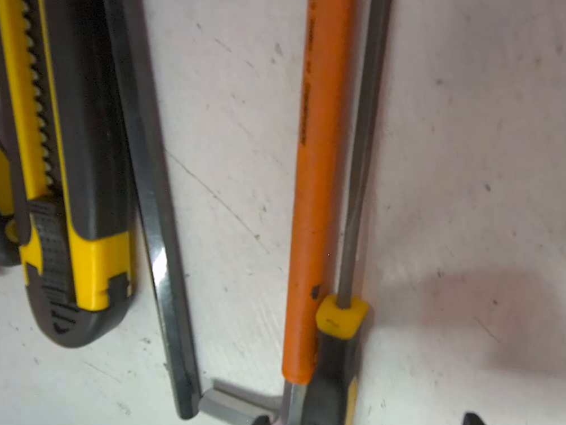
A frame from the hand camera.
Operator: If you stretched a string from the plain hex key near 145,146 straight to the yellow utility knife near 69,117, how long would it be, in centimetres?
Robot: 2.0 centimetres
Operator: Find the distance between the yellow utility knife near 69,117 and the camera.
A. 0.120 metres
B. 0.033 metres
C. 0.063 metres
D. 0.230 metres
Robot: A
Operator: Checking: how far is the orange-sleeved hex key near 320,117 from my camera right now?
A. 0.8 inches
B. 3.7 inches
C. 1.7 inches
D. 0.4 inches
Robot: B
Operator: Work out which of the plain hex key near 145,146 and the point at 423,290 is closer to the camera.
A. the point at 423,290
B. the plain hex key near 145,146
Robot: A
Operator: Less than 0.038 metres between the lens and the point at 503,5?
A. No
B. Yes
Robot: A
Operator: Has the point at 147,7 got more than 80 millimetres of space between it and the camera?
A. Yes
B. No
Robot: A
